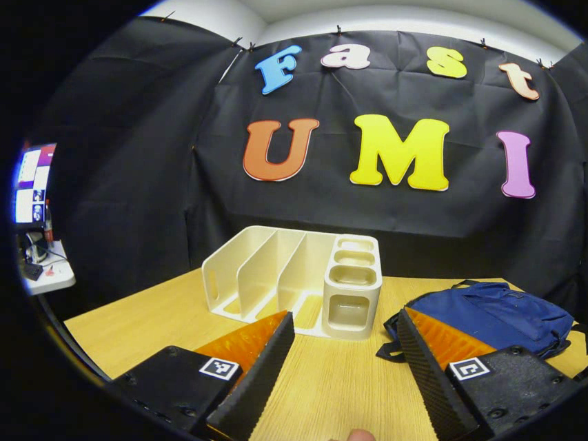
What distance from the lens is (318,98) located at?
0.738 metres

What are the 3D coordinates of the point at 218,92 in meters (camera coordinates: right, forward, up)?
(-0.434, 0.876, 0.705)

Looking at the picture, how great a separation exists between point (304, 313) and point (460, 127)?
0.843 m

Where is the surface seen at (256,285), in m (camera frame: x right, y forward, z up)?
(-0.087, 0.457, -0.159)

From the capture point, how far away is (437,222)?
1.980ft

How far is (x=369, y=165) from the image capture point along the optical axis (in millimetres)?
680

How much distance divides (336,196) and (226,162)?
0.484 meters

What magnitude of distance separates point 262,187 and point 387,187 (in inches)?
17.78

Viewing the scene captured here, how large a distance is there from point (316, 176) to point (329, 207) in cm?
13.2

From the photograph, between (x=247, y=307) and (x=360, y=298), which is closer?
(x=360, y=298)

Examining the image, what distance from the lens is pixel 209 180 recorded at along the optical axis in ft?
2.882

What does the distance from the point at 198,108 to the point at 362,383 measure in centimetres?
120.7

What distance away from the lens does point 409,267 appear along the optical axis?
2.137 feet

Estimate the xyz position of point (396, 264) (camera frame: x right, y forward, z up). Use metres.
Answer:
(0.339, 0.666, -0.172)

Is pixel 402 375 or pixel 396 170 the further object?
pixel 396 170

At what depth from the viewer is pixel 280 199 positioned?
78.7 centimetres

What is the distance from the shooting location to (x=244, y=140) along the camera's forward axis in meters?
0.835

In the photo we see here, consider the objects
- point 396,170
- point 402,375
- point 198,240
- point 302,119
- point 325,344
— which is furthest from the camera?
point 198,240

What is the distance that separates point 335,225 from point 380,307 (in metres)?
0.359

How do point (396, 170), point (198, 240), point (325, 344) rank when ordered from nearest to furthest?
point (325, 344) → point (396, 170) → point (198, 240)

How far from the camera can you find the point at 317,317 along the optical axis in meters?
0.415

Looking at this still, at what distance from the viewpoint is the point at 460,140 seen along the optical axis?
553 millimetres

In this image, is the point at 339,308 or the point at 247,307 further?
the point at 247,307
